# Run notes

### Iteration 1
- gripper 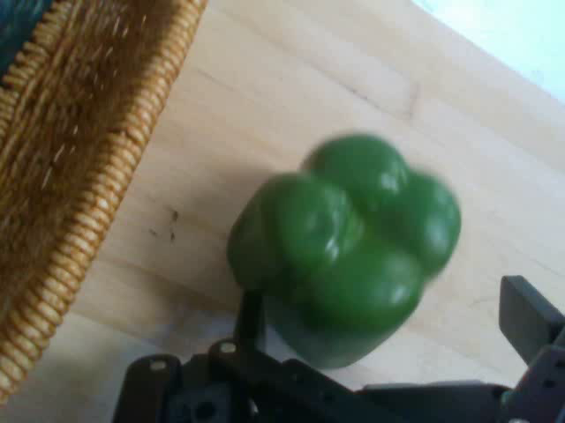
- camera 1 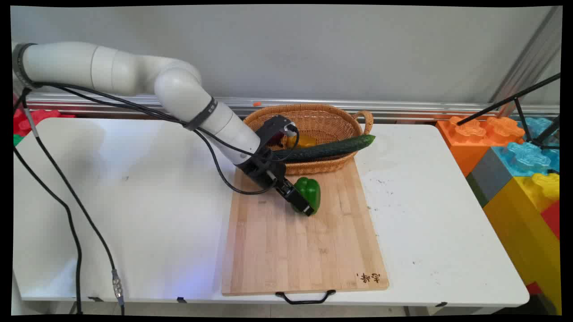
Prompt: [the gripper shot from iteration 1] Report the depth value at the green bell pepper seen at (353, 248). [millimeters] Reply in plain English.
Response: I'd say 161 millimetres.

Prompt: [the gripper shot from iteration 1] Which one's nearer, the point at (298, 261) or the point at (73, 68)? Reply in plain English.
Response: The point at (298, 261), by the look of it.


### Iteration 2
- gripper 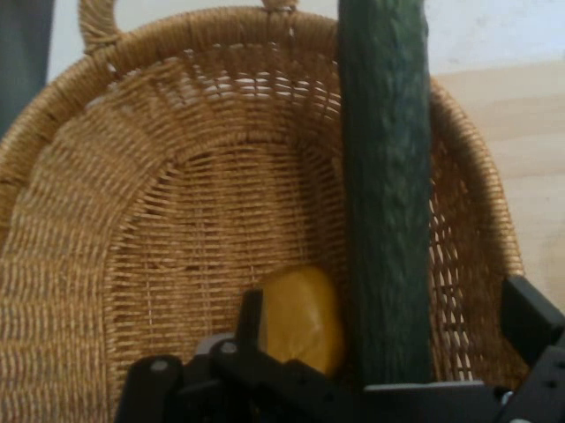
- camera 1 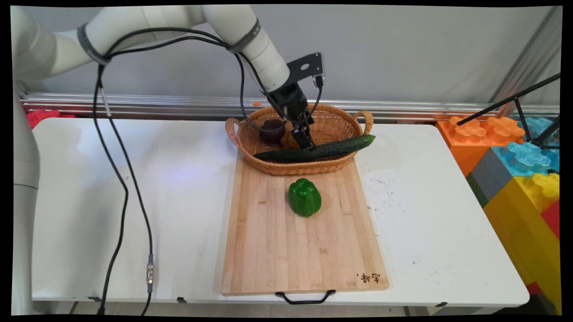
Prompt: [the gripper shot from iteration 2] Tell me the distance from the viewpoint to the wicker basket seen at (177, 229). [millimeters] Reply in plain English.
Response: That's 318 millimetres.

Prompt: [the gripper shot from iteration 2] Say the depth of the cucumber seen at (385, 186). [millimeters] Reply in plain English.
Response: Approximately 225 millimetres.

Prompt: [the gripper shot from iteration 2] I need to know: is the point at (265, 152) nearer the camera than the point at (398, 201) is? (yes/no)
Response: no

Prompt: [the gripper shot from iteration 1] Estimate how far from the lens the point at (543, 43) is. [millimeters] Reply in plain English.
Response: The depth is 345 millimetres.

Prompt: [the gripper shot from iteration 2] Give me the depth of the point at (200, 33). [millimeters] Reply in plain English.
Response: The depth is 277 millimetres.

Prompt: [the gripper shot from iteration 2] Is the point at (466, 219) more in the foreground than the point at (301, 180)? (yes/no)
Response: yes

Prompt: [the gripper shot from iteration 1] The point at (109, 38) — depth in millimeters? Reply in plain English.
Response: 200 millimetres.

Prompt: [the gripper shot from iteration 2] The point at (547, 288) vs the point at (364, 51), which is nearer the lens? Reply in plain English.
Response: The point at (364, 51) is closer.

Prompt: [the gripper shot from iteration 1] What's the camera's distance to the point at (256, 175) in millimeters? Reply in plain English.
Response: 231 millimetres from the camera.

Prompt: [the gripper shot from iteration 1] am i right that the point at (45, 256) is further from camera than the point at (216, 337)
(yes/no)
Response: no

